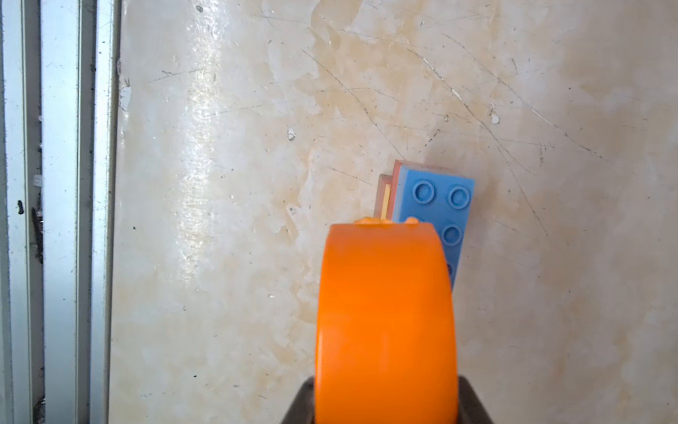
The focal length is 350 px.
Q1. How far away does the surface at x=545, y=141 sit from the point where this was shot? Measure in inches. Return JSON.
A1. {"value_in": 9.5}

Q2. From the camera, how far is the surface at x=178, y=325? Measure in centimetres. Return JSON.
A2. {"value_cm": 27.6}

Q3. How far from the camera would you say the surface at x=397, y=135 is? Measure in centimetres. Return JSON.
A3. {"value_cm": 24.2}

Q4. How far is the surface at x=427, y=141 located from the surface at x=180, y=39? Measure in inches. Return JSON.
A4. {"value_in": 6.7}

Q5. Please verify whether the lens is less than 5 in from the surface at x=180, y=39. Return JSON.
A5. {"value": false}

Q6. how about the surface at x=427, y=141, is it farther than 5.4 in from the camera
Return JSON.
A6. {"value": true}

